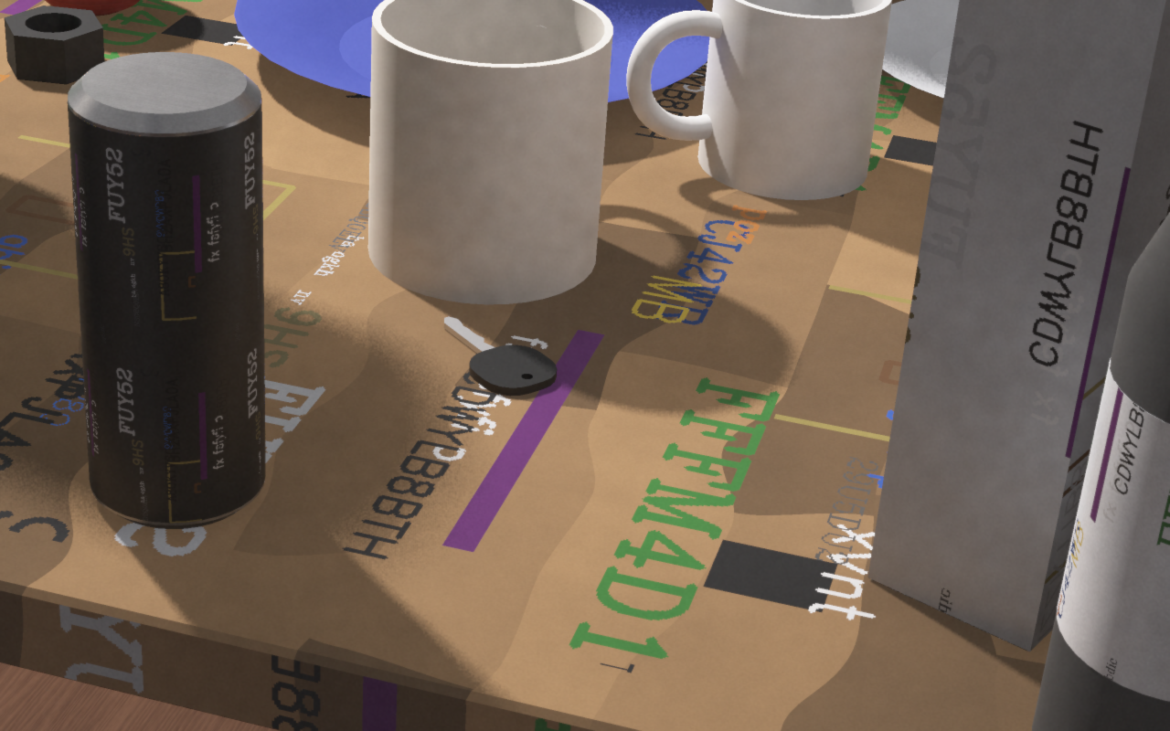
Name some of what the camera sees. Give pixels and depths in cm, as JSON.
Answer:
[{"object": "can", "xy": [170, 285], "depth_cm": 59.2}, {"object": "key", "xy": [505, 364], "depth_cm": 73.1}]

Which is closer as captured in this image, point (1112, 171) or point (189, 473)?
point (1112, 171)

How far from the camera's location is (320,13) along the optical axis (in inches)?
39.24

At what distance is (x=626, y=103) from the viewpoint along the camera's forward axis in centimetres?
94.9

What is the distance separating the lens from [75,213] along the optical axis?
0.599 metres

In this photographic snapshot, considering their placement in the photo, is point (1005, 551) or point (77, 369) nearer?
point (1005, 551)

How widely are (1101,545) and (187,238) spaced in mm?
257

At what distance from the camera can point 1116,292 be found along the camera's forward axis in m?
0.560

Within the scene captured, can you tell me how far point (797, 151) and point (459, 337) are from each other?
0.188 m

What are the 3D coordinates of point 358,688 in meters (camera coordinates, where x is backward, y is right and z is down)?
(-0.587, -0.062, 0.089)

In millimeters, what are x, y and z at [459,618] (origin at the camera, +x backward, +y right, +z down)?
(-607, -36, 72)

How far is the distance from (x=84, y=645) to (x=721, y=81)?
0.378 metres

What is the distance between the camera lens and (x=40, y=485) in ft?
2.141

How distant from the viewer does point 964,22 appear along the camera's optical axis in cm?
55.0

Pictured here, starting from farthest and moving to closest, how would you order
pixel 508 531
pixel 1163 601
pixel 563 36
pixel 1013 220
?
pixel 563 36 > pixel 508 531 > pixel 1013 220 > pixel 1163 601

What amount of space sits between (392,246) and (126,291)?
0.195 m

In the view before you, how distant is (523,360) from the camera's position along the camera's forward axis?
2.407ft

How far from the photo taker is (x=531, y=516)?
65.5 centimetres
